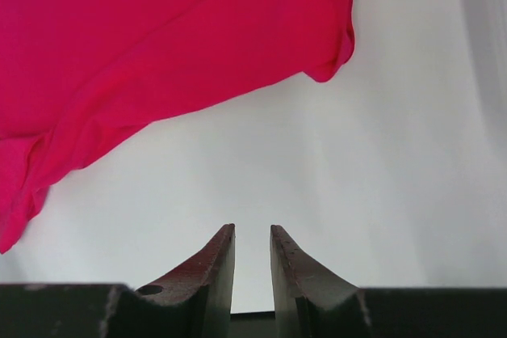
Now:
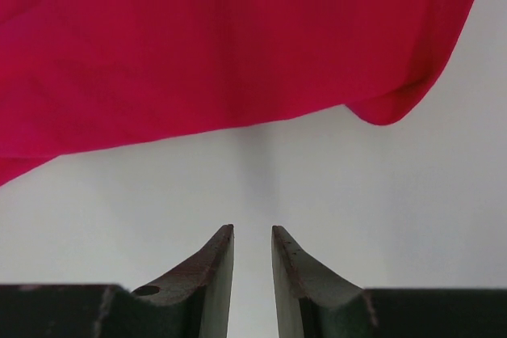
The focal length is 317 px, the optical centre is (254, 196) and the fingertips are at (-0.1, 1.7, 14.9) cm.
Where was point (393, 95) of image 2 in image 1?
[328, 63]
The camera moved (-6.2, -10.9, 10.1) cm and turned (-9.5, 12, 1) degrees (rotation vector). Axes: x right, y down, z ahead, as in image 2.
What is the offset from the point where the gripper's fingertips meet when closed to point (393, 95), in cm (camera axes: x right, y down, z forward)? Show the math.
Match in image 1: (328, 63)
Lens distortion: small
Without the rotation = (328, 63) rotated by (9.5, -12, -1) degrees = (261, 0)
Disparity in x = 261 - 393 = -132 px
Pixels from centre = 261 - 254 = 7 px
Depth = (focal length * move right - pixels from centre * move ahead) / disparity = (317 * (-6.2) - 7 * 10.1) / (-132) = (-1965.4 - 70.7) / (-132) = -2036.1 / (-132) = 15.4 cm
Right of the camera = (x - centre x) * depth / focal length = (393 - 254) * 15.4 / 317 = 6.8 cm
Down from the camera = (y - centre y) * depth / focal length = (95 - 196) * 15.4 / 317 = -4.9 cm
Offset = (right, down, depth) - fingertips = (6.8, -4.9, 15.4) - (-0.1, 1.7, 14.9) = (6.9, -6.6, 0.5) cm
Between the fingers? no
